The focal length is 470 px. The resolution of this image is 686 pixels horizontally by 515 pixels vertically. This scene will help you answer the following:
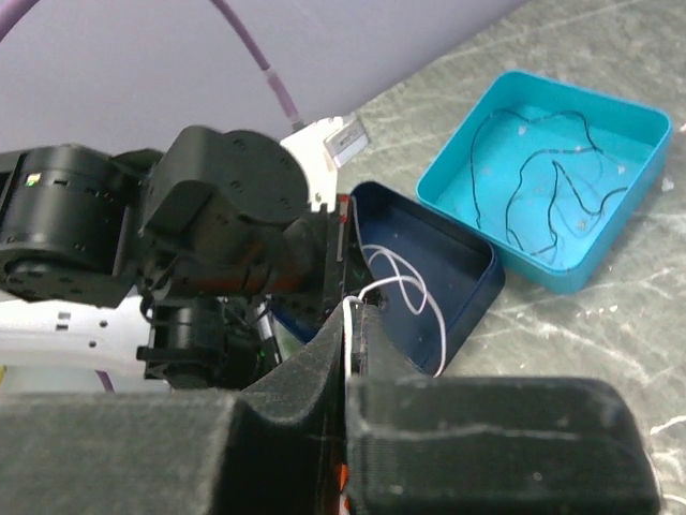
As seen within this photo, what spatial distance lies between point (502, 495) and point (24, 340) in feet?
1.45

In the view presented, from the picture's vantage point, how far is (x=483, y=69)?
0.58 m

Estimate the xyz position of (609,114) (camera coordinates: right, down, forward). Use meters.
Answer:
(0.270, -0.145, 0.450)

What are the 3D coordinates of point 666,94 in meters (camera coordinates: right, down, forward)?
(0.340, -0.171, 0.461)

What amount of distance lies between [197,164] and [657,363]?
38.7 cm

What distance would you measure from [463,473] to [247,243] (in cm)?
23.7

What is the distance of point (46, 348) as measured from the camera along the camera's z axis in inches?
15.37

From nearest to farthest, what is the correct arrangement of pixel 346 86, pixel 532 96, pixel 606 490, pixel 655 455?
pixel 606 490, pixel 655 455, pixel 532 96, pixel 346 86

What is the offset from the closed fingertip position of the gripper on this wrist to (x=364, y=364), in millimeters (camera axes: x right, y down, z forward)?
(-1, 3, -58)

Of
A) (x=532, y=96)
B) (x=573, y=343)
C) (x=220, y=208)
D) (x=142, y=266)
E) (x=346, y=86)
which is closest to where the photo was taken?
(x=220, y=208)

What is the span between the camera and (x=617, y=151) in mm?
456

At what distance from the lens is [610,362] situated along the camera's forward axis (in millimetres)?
387

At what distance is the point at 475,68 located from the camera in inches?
23.13

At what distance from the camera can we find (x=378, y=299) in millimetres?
415

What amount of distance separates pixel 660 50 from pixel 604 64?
0.190 ft

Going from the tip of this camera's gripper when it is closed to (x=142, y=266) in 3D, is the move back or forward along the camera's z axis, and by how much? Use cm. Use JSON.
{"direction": "forward", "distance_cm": 12.1}

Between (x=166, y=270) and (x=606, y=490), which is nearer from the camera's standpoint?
(x=606, y=490)

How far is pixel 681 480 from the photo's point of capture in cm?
33.4

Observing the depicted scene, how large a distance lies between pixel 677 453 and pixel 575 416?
16.53 inches

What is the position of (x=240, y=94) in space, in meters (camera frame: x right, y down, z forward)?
(-0.128, -0.205, 0.596)

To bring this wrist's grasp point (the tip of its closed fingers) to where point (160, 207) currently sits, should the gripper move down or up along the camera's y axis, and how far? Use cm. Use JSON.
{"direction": "up", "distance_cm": 4.3}

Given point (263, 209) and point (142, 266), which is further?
point (142, 266)

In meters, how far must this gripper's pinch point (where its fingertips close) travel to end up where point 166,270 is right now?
0.17

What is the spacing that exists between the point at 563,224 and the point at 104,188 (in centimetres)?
40.0

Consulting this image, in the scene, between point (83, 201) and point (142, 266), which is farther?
point (142, 266)

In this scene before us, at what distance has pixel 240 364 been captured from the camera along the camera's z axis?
0.49 meters

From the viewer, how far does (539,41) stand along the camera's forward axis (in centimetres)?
56.0
